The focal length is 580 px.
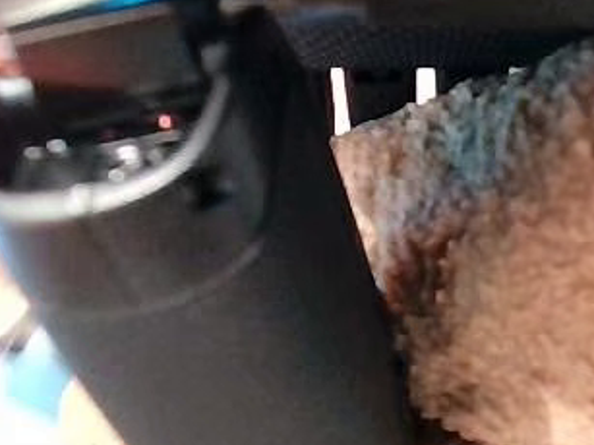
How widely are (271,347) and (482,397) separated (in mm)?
30

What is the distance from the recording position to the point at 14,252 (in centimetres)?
5.4

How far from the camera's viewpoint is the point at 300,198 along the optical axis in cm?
5.5

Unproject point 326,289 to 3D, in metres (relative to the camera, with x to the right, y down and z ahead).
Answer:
(0.003, 0.007, 0.059)

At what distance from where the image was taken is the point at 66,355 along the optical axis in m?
0.060

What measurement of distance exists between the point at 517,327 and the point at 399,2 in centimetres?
3.9

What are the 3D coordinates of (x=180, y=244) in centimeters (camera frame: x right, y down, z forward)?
(-0.9, 0.2, 5.1)

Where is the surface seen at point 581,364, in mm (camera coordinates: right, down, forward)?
(33, 17, 62)

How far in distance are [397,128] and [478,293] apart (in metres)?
0.025

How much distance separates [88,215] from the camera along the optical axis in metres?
0.050

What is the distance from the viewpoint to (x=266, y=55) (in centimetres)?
5.4

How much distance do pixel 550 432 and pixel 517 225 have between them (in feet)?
0.086

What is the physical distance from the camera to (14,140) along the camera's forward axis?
0.057 meters

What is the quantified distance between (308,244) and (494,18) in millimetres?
28

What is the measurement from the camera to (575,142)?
0.191 ft

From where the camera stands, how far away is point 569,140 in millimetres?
59

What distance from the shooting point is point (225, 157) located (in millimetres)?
50
